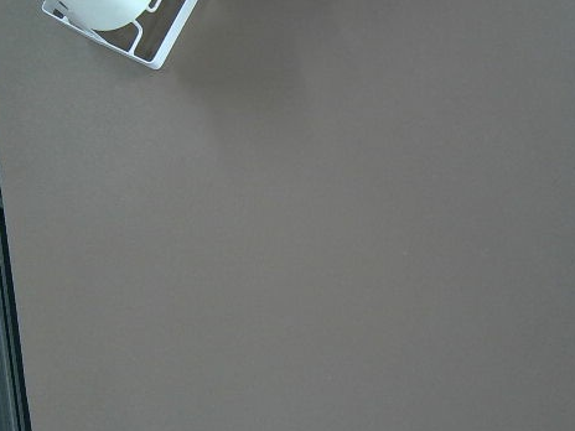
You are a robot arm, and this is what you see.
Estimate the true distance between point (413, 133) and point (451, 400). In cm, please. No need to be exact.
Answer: 21 centimeters
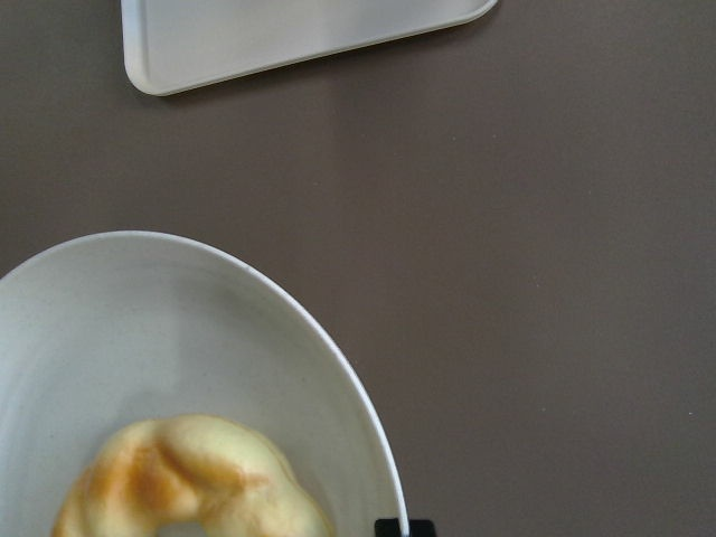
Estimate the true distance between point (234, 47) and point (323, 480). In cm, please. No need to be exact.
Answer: 34 centimeters
